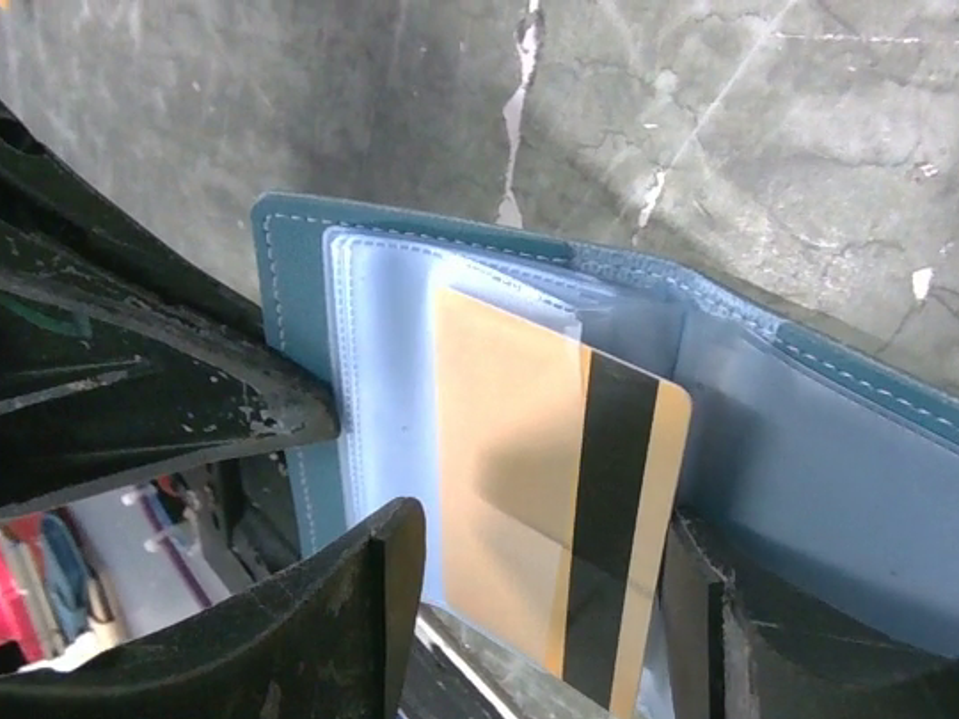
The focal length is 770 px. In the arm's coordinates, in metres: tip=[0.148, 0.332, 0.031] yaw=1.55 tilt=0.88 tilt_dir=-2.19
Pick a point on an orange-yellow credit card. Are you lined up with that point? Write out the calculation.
Orange-yellow credit card: pixel (558, 421)
Spot straight below the gripper: (540, 519)
Error right in the picture ≈ 0.010 m
Error up in the picture ≈ 0.025 m
Picture right, in the arm's axes = (cos(yaw), sin(yaw)) = (cos(1.55), sin(1.55)) = (0.021, 1.000)
Picture up, in the arm's axes = (-sin(yaw), cos(yaw)) = (-1.000, 0.021)
Move = error right × picture right + error up × picture up = 0.010 × (0.021, 1.000) + 0.025 × (-1.000, 0.021) = (-0.025, 0.011) m
New position = tip + move = (0.148, 0.332) + (-0.025, 0.011) = (0.123, 0.343) m
Distance to move = √((-0.025)² + 0.011²) = 0.027 m
Lined up (within 0.02 m)? 0.027 ≥ 0.02, so no
